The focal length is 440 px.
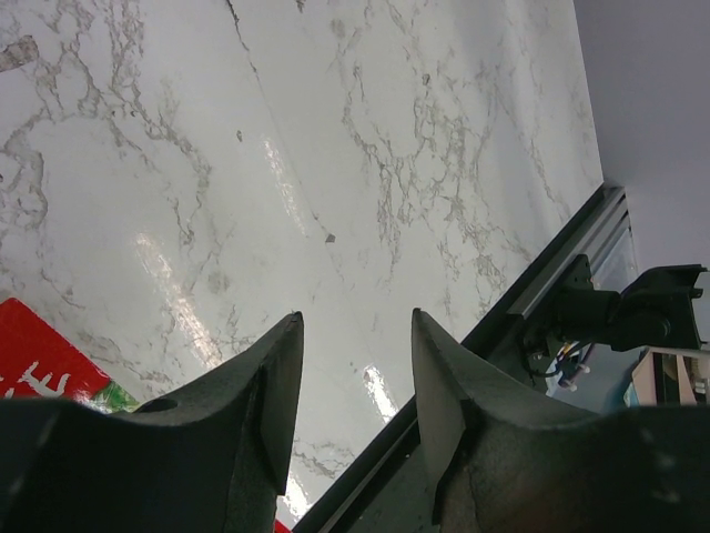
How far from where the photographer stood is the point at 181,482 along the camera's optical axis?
54 millimetres

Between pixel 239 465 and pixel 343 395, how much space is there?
24.9 centimetres

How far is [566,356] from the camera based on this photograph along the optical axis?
544 mm

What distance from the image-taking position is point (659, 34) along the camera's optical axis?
57.2cm

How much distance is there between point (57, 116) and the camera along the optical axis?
0.635ft

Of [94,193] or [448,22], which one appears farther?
[448,22]

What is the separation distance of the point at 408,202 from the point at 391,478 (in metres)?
0.22

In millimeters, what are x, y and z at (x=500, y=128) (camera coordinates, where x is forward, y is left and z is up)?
(447, -144, 144)

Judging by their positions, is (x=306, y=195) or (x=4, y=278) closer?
(x=4, y=278)

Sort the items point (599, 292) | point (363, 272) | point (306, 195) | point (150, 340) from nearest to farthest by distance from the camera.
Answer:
1. point (150, 340)
2. point (306, 195)
3. point (363, 272)
4. point (599, 292)

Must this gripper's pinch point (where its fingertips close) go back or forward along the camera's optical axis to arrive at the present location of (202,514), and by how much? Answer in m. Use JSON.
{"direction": "back", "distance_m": 0.088}

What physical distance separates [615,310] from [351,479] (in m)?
0.34

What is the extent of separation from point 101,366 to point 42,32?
0.502 feet

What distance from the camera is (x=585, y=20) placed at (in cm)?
59.8

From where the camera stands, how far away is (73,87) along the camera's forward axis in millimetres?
198

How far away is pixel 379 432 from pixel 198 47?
0.949 ft

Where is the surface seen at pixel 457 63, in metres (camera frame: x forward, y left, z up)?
(0.395, -0.088, 0.187)

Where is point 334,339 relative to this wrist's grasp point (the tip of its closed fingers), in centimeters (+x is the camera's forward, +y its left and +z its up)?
(15.5, 1.7, -3.1)

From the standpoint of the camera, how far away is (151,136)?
22.1 centimetres

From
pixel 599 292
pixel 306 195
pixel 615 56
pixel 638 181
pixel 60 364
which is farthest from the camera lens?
pixel 638 181

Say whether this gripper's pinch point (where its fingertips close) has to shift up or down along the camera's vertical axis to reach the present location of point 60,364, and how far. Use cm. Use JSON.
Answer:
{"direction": "down", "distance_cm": 2.1}

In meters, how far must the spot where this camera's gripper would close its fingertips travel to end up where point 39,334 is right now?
0.13

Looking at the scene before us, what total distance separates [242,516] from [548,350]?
49.0cm

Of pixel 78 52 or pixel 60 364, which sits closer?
pixel 60 364

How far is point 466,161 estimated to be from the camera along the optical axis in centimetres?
40.6

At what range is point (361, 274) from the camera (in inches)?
12.58

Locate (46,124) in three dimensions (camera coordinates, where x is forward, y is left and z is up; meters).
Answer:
(0.191, 0.140, 0.064)
